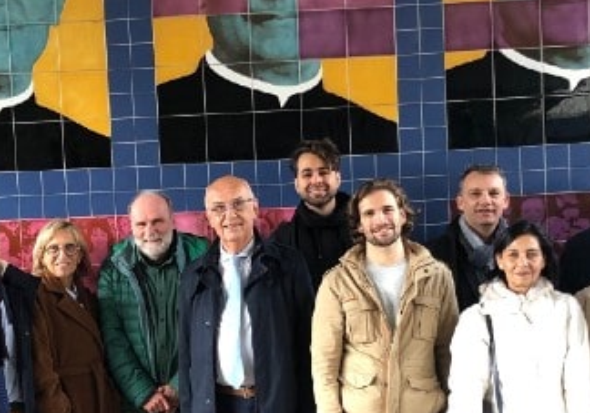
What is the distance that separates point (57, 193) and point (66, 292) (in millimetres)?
581

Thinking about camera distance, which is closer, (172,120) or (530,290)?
(530,290)

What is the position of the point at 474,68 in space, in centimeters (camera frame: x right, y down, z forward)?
(75, -58, 445)

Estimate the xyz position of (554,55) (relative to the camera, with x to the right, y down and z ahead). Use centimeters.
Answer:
(109, -63, 447)

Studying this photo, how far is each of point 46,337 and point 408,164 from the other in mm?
1655

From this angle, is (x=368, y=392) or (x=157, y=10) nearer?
(x=368, y=392)

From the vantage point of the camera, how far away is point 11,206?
437 cm

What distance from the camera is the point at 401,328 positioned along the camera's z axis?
3.61m

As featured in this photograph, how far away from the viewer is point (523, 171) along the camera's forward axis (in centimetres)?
443

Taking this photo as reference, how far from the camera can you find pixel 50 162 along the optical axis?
4378mm

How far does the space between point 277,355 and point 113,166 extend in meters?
1.19

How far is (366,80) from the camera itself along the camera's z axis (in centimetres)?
443

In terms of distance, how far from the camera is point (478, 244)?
4.05 metres

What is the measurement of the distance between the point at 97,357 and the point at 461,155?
172 cm

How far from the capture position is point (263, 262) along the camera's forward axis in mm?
3791

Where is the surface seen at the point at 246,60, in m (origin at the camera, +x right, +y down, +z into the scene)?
(-0.20, -0.61, 4.41)

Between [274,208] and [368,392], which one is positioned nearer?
[368,392]

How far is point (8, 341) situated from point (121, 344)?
1.45 feet

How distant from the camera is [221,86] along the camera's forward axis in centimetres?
440

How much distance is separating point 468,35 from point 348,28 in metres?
0.50

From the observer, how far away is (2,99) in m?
4.39
